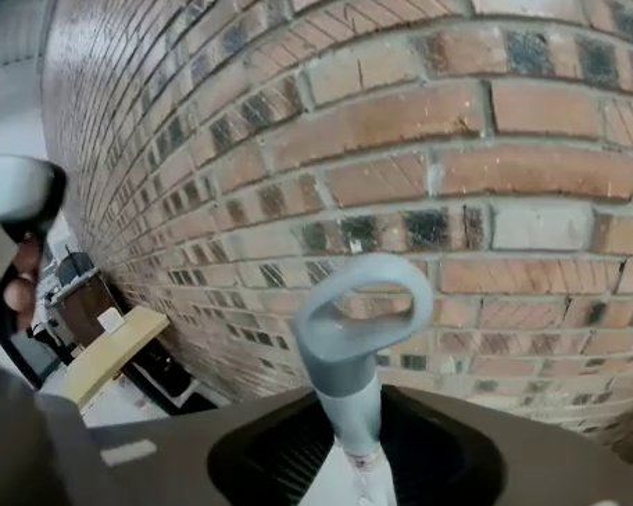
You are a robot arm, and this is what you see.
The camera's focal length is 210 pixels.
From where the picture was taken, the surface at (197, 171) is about 362 mm away.
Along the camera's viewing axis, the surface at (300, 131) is 243 mm out.
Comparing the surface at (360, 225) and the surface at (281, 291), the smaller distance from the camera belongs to the surface at (360, 225).
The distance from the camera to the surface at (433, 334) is 264 mm.
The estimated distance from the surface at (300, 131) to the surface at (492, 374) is 466 mm.
